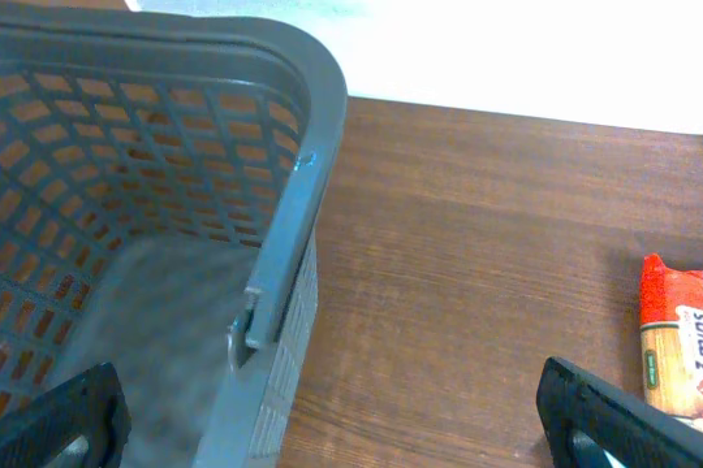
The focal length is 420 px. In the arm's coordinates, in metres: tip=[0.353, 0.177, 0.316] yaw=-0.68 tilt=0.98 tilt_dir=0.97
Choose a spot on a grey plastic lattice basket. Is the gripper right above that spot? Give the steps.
Grey plastic lattice basket: at (293, 222)
Going straight down, the gripper lands at: (372, 453)
Error right in the picture ≈ -0.022 m
Error up in the picture ≈ 0.071 m
Picture right, in the arm's axes = (cos(yaw), sin(yaw)) = (cos(-0.68), sin(-0.68)) = (0.778, -0.629)
Picture up, in the arm's axes = (-sin(yaw), cos(yaw)) = (0.629, 0.778)
Move = error right × picture right + error up × picture up = -0.022 × (0.778, -0.629) + 0.071 × (0.629, 0.778) = (0.028, 0.069) m
New position = tip + move = (0.353, 0.177) + (0.028, 0.069) = (0.381, 0.246) m
Length of the move = √(0.028² + 0.069²) = 0.074 m
Lined up (within 0.02 m)? 0.074 ≥ 0.02, so no
